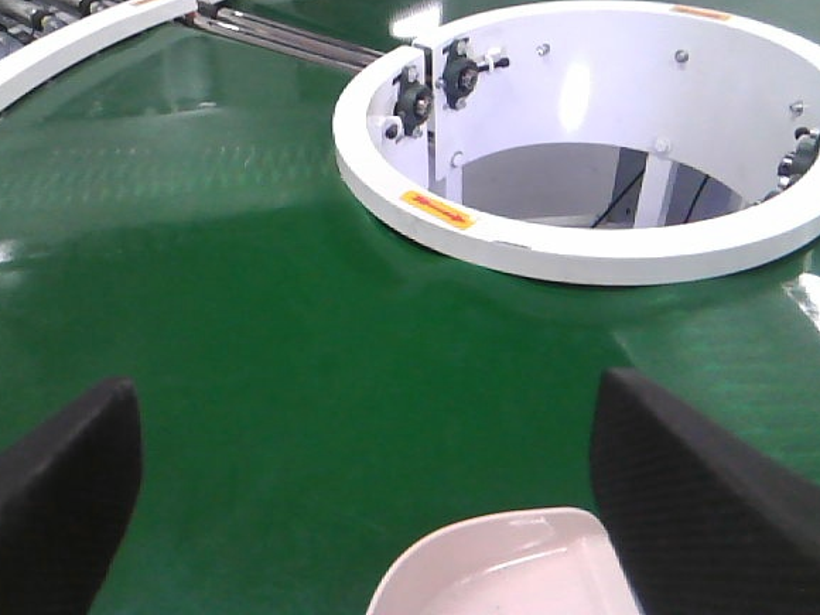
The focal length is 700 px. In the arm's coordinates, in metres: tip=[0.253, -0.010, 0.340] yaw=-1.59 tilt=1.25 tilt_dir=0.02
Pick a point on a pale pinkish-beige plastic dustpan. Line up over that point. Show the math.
Pale pinkish-beige plastic dustpan: pixel (499, 569)
Spot straight below the gripper: below the picture
Error right in the picture ≈ 0.056 m
Error up in the picture ≈ 0.125 m
Picture right, in the arm's axes = (cos(yaw), sin(yaw)) = (cos(-1.59), sin(-1.59)) = (-0.019, -1.000)
Picture up, in the arm's axes = (-sin(yaw), cos(yaw)) = (1.000, -0.019)
Move = error right × picture right + error up × picture up = 0.056 × (-0.019, -1.000) + 0.125 × (1.000, -0.019) = (0.124, -0.058) m
Goal = tip + move = (0.253, -0.010) + (0.124, -0.058) = (0.377, -0.068) m
Distance to move = √(0.124² + (-0.058)²) = 0.137 m
Lined up before moving (within 0.02 m)? 0.137 ≥ 0.02, so no
